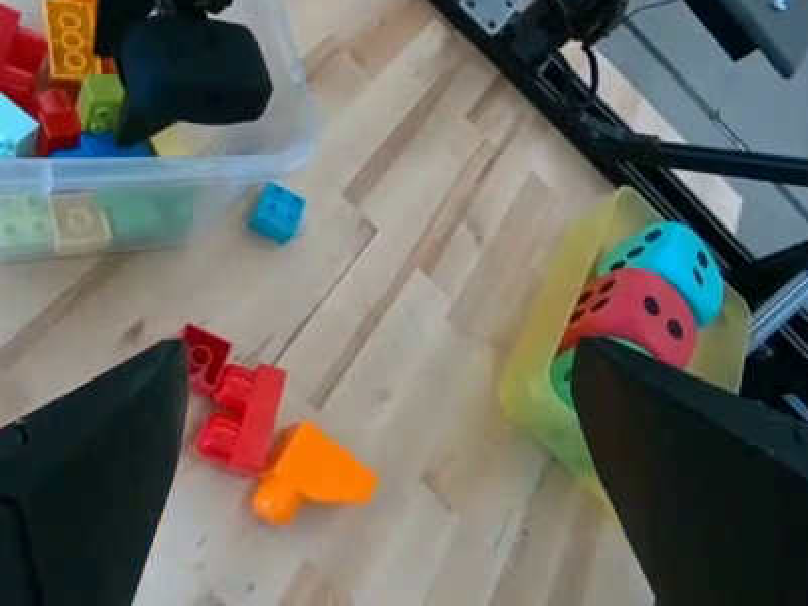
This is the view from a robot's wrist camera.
[request] In your own frame, how far and which ways do you need to move to touch the orange block near column 315, row 474? (in cm) Reply in plain English.
[reply] 1.9 centimetres left, 20.7 centimetres down and 22.8 centimetres forward, relative to the hand.
[request] Is the lime green block near column 101, row 95 higher or lower than the gripper's aim point in the wrist camera, and by what distance? (in cm) Reply in plain English.
[reply] Around 1.0 centimetres up, I think.
[request] Quick one: depth of the lime green block near column 101, row 95? (in cm) Reply in plain English.
[reply] Depth: 38.8 centimetres.
[request] Should the hand be moved left or right to match up with the lime green block near column 101, row 95? Reply in plain English.
[reply] For the lime green block near column 101, row 95, it's left.
